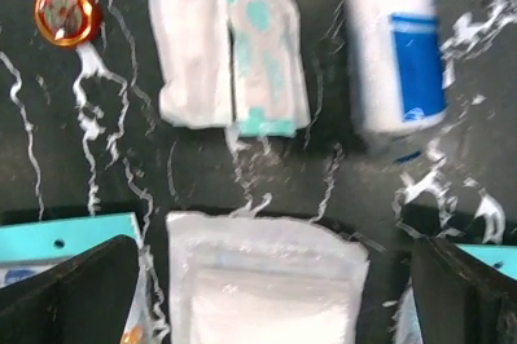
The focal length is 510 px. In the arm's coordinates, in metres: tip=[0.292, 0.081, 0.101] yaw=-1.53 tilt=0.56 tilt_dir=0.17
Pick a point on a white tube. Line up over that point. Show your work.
White tube: pixel (394, 29)
Spot straight below the gripper: (293, 161)
Gap right in the picture ≈ 0.037 m
Gap up in the picture ≈ 0.060 m
Picture right, in the arm's axes = (cos(yaw), sin(yaw)) = (cos(-1.53), sin(-1.53)) = (0.041, -0.999)
Picture up, in the arm's axes = (-sin(yaw), cos(yaw)) = (0.999, 0.041)
Move = gap right × picture right + gap up × picture up = 0.037 × (0.041, -0.999) + 0.060 × (0.999, 0.041) = (0.061, -0.035) m
Goal = tip + move = (0.292, 0.081) + (0.061, -0.035) = (0.353, 0.046) m
Distance to move = √(0.061² + (-0.035)²) = 0.070 m
Lined up already (within 0.02 m)? 0.070 ≥ 0.02, so no
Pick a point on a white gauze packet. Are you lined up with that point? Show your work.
White gauze packet: pixel (266, 325)
Spot straight below the gripper: (293, 161)
Gap right in the picture ≈ -0.012 m
Gap up in the picture ≈ -0.081 m
Picture right, in the arm's axes = (cos(yaw), sin(yaw)) = (cos(-1.53), sin(-1.53)) = (0.041, -0.999)
Picture up, in the arm's axes = (-sin(yaw), cos(yaw)) = (0.999, 0.041)
Move = gap right × picture right + gap up × picture up = -0.012 × (0.041, -0.999) + (-0.081) × (0.999, 0.041) = (-0.081, 0.009) m
Goal = tip + move = (0.292, 0.081) + (-0.081, 0.009) = (0.211, 0.090) m
Distance to move = √((-0.081)² + 0.009²) = 0.081 m
Lined up (within 0.02 m)? 0.081 ≥ 0.02, so no
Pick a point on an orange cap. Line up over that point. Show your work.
Orange cap: pixel (64, 12)
Spot straight below the gripper: (293, 161)
Gap right in the picture ≈ -0.094 m
Gap up in the picture ≈ 0.064 m
Picture right, in the arm's axes = (cos(yaw), sin(yaw)) = (cos(-1.53), sin(-1.53)) = (0.041, -0.999)
Picture up, in the arm's axes = (-sin(yaw), cos(yaw)) = (0.999, 0.041)
Move = gap right × picture right + gap up × picture up = -0.094 × (0.041, -0.999) + 0.064 × (0.999, 0.041) = (0.060, 0.097) m
Goal = tip + move = (0.292, 0.081) + (0.060, 0.097) = (0.352, 0.178) m
Distance to move = √(0.060² + 0.097²) = 0.114 m
Lined up already (within 0.02 m)? 0.114 ≥ 0.02, so no
